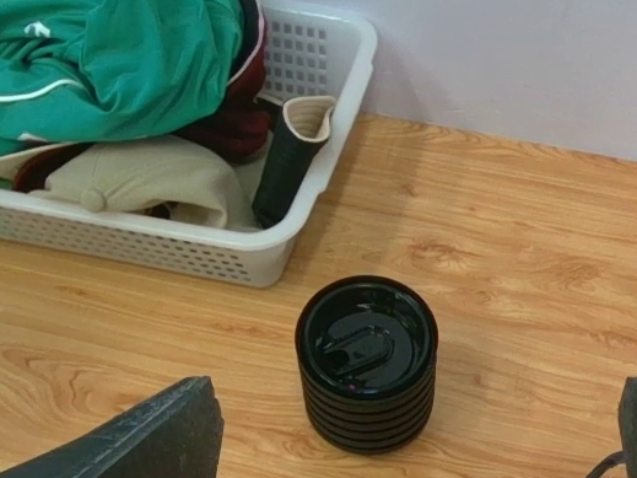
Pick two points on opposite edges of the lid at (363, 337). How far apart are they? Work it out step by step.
Actual span ~ 8.9 cm
Opposite edges: (296, 337), (437, 337)
Span in pixels = 437 - 296 = 141 px
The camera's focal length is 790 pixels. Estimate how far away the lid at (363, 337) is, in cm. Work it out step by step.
Depth = focal length * actual span / span in pixels = 790 * 8.9 / 141 = 49.9 cm
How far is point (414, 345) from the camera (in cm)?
51.3
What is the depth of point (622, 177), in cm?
71.3
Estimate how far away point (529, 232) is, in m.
0.674
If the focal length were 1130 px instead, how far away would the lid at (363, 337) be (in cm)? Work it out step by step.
Depth = focal length * actual span / span in pixels = 1130 * 8.9 / 141 = 71.3 cm
